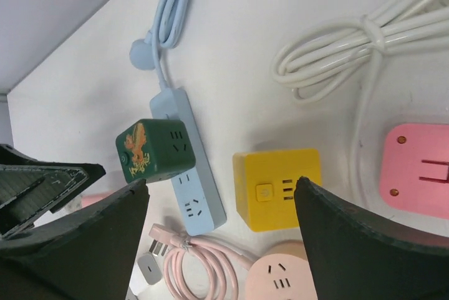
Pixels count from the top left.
Prompt: Which side of the dark green cube adapter, left or right as the camera sees it, would you poke so that it slides farther from the yellow cube at [268, 171]?
Response: Right

Prompt: Suppose the picture is mirrored left-to-right. Is the yellow cube at [268, 171] then to the right or left of the dark green cube adapter?
Response: Left

Prompt: Ranking the objects by how close they appear to the image's bottom edge, closest first, does the pale blue power strip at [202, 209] rank above the dark green cube adapter?
Response: Yes

Prompt: Which direction should the pale blue power strip be pushed, away from the camera or toward the camera, so it ends up the same distance from the lens as the yellow cube at [268, 171]?
Response: Toward the camera

